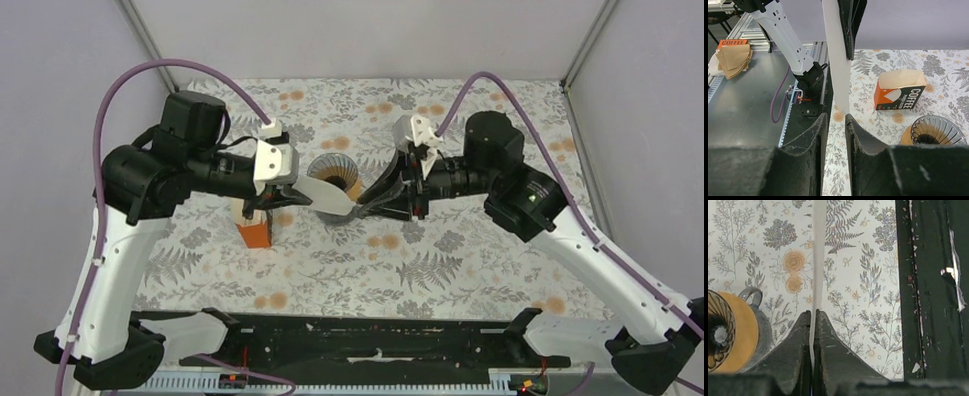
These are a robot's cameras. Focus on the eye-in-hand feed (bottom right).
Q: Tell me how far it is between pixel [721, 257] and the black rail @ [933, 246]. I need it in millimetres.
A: ~373 mm
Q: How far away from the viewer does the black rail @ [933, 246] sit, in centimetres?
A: About 52.6 cm from the camera.
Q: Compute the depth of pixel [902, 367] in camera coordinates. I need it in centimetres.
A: It's 50.2 cm away.
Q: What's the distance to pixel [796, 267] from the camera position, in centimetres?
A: Roughly 54.5 cm.
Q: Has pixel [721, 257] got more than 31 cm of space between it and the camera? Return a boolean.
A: True
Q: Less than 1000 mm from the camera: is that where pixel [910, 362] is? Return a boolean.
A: True
